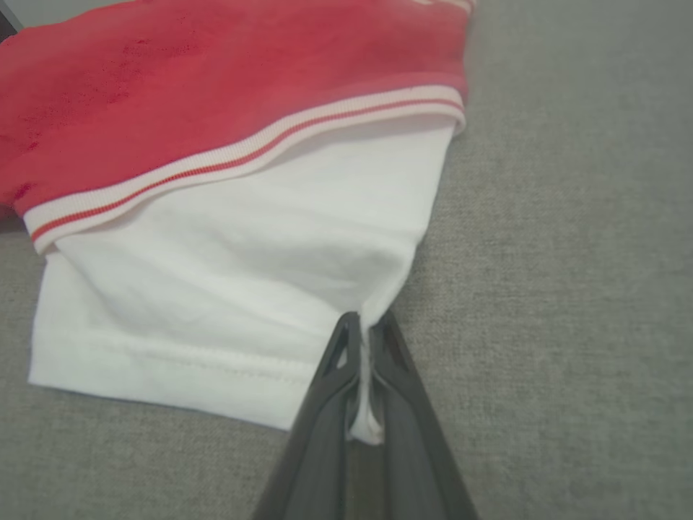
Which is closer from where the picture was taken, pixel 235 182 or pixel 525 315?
pixel 525 315

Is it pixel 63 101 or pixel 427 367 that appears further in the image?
pixel 63 101

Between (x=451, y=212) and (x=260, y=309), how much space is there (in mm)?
63

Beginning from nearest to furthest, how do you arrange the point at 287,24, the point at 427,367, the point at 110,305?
the point at 427,367 → the point at 110,305 → the point at 287,24

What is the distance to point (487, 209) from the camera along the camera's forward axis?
4.21 inches

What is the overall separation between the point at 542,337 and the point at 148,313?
10.8cm

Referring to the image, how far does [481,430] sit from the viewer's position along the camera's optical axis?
0.260ft

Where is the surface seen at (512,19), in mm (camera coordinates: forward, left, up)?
(155, -75, 109)

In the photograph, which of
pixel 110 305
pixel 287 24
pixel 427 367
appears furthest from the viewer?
pixel 287 24

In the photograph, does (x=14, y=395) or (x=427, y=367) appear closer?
(x=427, y=367)

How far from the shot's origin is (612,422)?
75 mm

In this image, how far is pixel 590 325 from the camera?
8.5 centimetres

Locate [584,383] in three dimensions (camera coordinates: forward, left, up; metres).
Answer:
(0.079, -0.055, -0.029)

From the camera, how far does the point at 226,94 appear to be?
14.4 cm

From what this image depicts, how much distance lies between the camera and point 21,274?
5.26 inches

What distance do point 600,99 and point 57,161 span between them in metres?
0.211

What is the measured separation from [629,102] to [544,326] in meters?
0.093

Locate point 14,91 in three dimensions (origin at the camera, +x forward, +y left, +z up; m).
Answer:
(0.167, 0.157, 0.080)

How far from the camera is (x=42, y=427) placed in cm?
10.4

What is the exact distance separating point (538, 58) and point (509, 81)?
0.020 m

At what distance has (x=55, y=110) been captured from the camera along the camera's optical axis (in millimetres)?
166

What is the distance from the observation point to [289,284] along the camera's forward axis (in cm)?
10.2

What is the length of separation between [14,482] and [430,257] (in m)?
0.135
